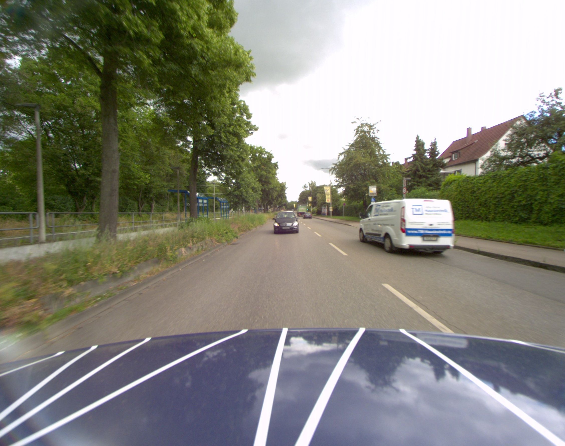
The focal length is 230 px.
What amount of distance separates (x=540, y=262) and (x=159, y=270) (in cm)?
1082

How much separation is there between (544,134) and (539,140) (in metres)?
2.18

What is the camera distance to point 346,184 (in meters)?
29.5

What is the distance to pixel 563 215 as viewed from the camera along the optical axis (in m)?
9.32

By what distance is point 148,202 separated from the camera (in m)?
36.8

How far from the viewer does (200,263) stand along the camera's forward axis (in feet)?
25.6

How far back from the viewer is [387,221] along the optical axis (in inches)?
325

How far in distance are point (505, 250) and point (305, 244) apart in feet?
25.6

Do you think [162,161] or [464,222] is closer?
[464,222]

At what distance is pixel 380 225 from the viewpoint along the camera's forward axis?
29.0 feet

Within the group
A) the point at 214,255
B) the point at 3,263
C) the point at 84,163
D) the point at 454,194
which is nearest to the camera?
the point at 3,263

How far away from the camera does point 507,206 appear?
11.9 meters

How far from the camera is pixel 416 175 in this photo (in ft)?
83.3

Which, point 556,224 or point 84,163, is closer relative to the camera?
point 556,224

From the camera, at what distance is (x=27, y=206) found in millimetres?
19909

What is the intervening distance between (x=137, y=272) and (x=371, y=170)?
93.3 feet

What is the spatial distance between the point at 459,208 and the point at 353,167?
2294 cm

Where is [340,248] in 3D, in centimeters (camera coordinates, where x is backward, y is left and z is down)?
(-974, -249, 109)

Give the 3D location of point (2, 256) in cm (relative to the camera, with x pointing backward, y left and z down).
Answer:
(-578, 691, 81)

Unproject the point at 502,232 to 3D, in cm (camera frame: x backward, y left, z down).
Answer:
(-1082, -1058, 44)

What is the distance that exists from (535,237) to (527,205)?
8.31 feet

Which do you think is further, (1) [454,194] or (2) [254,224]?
(2) [254,224]

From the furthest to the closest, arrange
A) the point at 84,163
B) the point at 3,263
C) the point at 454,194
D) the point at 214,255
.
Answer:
the point at 84,163 → the point at 454,194 → the point at 214,255 → the point at 3,263
